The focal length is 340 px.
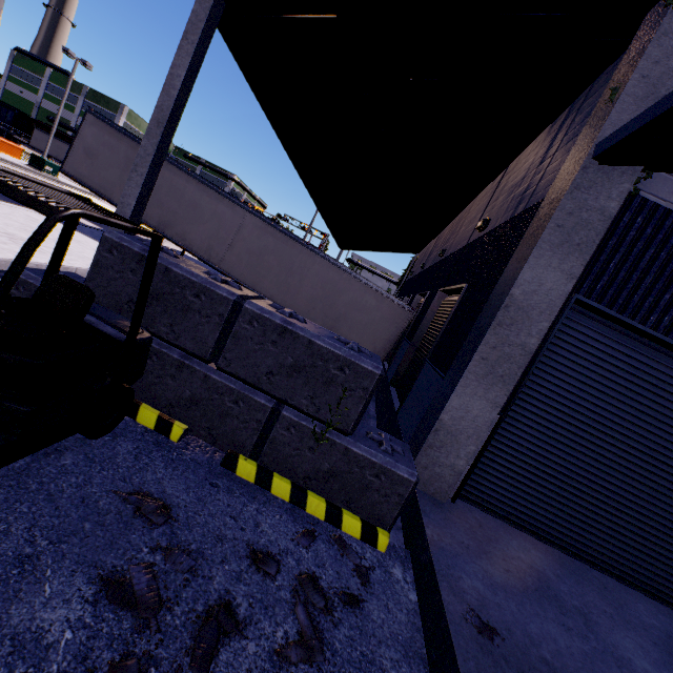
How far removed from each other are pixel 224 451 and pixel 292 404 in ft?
3.67

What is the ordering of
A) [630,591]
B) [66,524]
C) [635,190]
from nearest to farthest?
[66,524]
[635,190]
[630,591]

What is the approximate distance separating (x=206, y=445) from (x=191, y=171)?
12618 mm

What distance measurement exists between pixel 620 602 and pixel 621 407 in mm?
2655

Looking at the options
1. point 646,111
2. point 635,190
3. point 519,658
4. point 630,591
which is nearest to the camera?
point 519,658

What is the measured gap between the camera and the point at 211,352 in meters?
4.25

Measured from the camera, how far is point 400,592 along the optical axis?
3473 millimetres

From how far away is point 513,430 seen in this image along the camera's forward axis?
515 centimetres

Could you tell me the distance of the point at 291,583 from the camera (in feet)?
9.80

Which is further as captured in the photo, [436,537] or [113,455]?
[436,537]

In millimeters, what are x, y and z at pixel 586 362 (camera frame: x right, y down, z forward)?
(3673, 379, 4949)

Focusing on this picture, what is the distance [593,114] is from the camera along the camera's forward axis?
481 centimetres

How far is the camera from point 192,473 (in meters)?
3.68

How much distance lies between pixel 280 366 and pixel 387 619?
2741 millimetres

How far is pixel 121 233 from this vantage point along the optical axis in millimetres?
4352

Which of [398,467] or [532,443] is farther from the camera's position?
[532,443]

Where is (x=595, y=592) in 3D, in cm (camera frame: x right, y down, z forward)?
(352, 347, 457)

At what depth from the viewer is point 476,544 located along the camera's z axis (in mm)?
4301

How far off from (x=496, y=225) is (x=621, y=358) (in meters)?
4.14

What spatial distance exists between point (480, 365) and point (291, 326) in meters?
2.69

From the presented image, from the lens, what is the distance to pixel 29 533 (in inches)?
93.7

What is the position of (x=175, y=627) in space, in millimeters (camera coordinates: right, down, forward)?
(-1084, 1953, 2260)

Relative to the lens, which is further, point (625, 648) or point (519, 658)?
point (625, 648)
